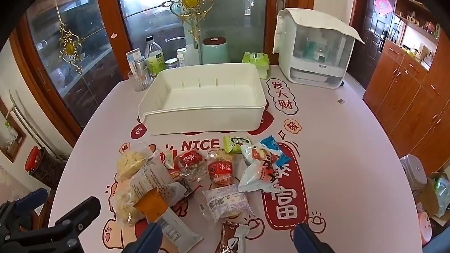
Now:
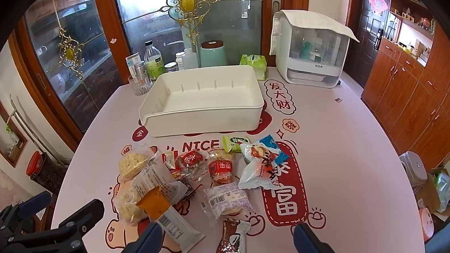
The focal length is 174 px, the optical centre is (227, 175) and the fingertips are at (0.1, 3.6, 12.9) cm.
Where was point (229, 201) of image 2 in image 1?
[229, 204]
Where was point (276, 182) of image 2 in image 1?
[276, 185]
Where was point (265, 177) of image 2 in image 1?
[266, 180]
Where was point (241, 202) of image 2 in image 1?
[241, 206]
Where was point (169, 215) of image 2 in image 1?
[167, 217]
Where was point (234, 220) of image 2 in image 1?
[233, 223]
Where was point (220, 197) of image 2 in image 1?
[219, 200]
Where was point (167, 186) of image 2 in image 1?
[166, 188]
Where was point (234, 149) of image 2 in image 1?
[235, 150]
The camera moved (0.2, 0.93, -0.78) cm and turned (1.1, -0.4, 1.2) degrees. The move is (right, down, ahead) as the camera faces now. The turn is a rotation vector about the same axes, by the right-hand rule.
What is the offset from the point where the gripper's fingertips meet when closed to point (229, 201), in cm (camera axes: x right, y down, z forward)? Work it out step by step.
In image 1: (229, 204)
Lens distortion: small
With the camera's turn undone = (229, 204) rotated by (-1.1, 0.4, -1.2) degrees = (231, 207)
Disparity in y = 207 - 201 = 6 px, too small to triangulate
Depth by eye ≈ 29.3 cm
Right of the camera = (x - centre x) × depth / focal length = (229 - 227) × 29.3 / 174 = 0.3 cm
Down from the camera = (y - centre y) × depth / focal length = (201 - 175) × 29.3 / 174 = 4.4 cm
From the fingertips = (right, down, depth) - fingertips = (0.3, 4.4, 29.3) - (0.1, 3.6, 12.9) = (0.2, 0.8, 16.4) cm
Would the fingertips close on that exact spot? no
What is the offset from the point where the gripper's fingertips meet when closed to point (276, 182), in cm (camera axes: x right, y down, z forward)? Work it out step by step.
In image 1: (276, 185)
Lens distortion: small
With the camera's turn undone = (276, 185) rotated by (-1.1, 0.4, -1.2) degrees = (278, 187)
Disparity in y = 187 - 182 = 5 px, too small to triangulate
Depth by eye ≈ 33.2 cm
Right of the camera ≈ 9.5 cm
Down from the camera ≈ 1.3 cm
From the fingertips = (right, down, depth) - fingertips = (9.5, 1.3, 33.2) - (0.1, 3.6, 12.9) = (9.4, -2.3, 20.3) cm
Would the fingertips close on that exact spot? no
